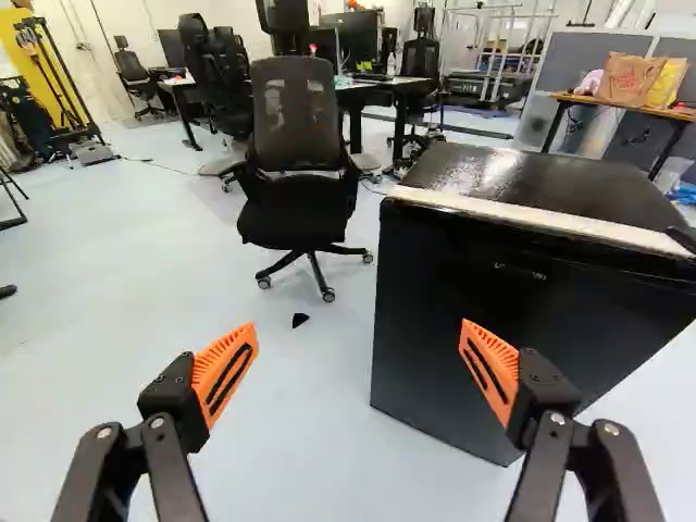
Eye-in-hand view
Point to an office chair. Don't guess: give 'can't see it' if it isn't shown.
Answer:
294,207
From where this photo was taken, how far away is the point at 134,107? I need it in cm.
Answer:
487.6 cm
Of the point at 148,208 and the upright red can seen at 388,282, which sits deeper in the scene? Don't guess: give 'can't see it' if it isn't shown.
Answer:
can't see it
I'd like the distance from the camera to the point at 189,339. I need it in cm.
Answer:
114.9 cm
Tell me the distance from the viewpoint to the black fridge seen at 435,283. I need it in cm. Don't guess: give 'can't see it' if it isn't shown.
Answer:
47.5 cm
